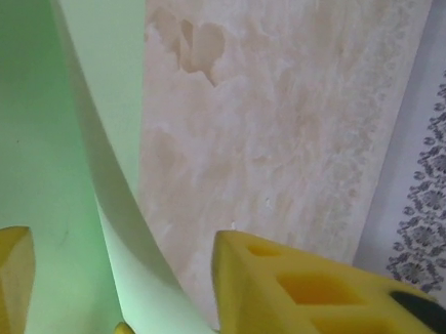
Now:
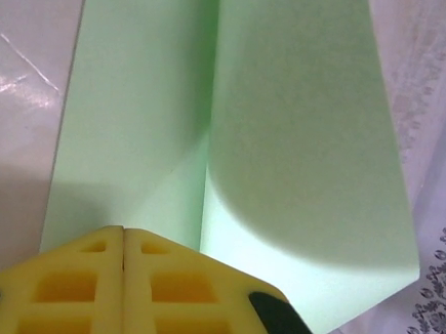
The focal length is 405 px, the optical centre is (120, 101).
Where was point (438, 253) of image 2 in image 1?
[395, 245]
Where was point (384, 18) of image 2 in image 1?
[303, 36]
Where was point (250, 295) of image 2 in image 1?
on the gripper
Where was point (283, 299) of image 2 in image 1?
on the gripper
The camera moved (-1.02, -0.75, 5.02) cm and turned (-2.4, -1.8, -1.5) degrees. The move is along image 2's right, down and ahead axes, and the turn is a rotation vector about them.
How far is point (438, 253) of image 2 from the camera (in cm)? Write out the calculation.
In image 1: (395, 245)
Lens distortion: too large to triangulate
Depth by eye ~ 58.7 cm
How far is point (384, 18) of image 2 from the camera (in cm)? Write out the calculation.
In image 1: (303, 36)
Lens distortion: too large to triangulate
Depth by eye ~ 22.1 cm
